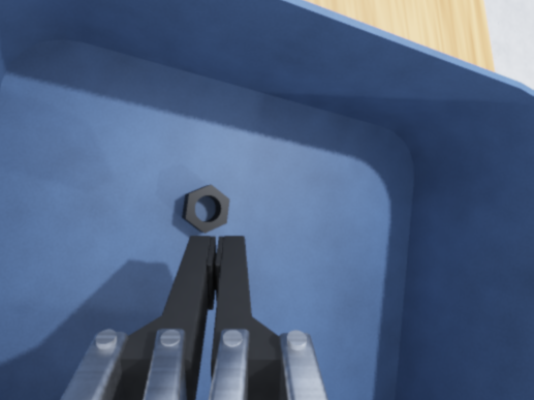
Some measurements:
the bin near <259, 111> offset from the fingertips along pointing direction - 7 cm.
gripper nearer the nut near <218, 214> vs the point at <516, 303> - The nut near <218, 214>.
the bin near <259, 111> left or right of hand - Right.
